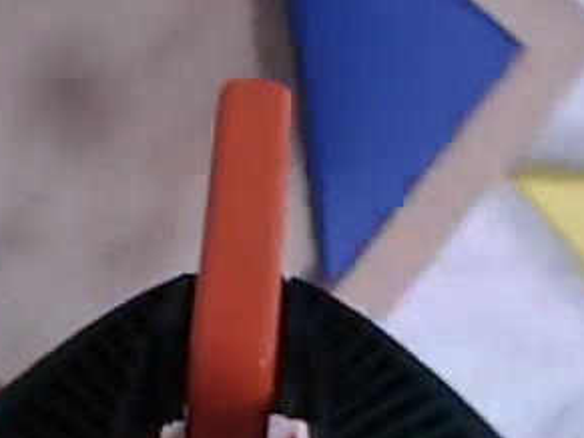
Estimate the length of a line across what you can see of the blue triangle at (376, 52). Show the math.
Actual size ~ 3.5 cm
Endpoints: (295, 63), (510, 35)
Apparent size = sqrt((510 - 295)**2 + (63 - 35)**2) = 217 px
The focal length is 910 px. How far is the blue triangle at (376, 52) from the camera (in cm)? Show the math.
Distance from the camera = focal length * actual size / apparent size = 910 * 3.5 / 217 = 14.7 cm
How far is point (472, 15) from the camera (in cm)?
14.7
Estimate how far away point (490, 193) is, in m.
0.158
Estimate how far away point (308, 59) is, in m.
0.146
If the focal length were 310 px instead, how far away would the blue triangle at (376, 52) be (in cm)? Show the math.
Distance from the camera = focal length * actual size / apparent size = 310 * 3.5 / 217 = 5.0 cm
